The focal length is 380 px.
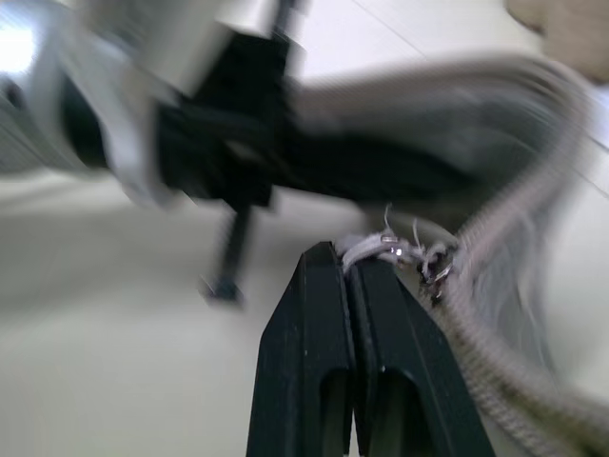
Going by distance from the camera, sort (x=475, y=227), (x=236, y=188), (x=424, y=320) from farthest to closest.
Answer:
(x=236, y=188) → (x=475, y=227) → (x=424, y=320)

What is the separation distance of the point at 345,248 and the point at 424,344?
0.095ft

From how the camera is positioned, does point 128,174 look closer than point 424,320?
No

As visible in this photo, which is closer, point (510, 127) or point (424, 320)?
point (424, 320)

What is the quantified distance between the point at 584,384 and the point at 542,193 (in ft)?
0.350

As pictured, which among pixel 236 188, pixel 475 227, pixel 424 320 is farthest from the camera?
pixel 236 188

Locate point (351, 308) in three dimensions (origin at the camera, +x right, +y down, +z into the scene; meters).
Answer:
(0.010, 0.015, 0.070)

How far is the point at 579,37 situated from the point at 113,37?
0.404 m

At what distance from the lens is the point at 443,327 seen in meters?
0.082

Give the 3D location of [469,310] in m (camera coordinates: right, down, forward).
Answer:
(0.037, 0.018, 0.081)

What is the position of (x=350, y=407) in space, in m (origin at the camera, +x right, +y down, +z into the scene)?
(0.008, 0.029, 0.061)

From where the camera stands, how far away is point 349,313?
0.224 feet

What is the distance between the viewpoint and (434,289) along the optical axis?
0.085 metres

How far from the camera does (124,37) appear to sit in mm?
94

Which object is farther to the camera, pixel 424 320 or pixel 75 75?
pixel 75 75

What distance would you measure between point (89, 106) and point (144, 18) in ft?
0.128

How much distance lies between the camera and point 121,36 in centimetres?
9.4

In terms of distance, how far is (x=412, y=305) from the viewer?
0.224 feet

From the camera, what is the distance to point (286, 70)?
116mm

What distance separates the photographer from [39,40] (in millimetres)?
111

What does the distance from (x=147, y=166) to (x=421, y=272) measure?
3.50 inches

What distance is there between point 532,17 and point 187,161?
42.0cm

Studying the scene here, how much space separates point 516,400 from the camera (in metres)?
0.074
